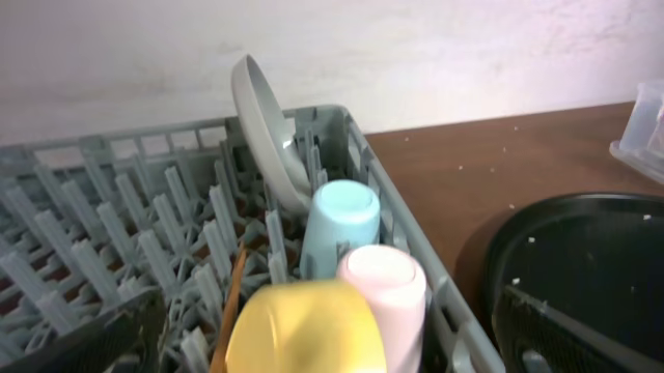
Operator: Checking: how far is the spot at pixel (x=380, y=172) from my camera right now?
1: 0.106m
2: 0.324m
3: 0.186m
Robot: 2
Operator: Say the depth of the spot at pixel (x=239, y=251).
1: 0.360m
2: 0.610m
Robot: 1
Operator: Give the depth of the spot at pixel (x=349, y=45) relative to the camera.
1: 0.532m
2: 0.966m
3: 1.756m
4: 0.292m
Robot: 1
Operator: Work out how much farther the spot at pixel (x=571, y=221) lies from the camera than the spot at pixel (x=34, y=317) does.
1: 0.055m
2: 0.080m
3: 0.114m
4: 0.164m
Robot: 2
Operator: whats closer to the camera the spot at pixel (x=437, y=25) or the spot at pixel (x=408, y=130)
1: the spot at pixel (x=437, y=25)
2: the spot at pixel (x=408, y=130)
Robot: 1
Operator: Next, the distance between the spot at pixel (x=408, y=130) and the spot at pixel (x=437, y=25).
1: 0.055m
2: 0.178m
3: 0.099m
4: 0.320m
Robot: 2
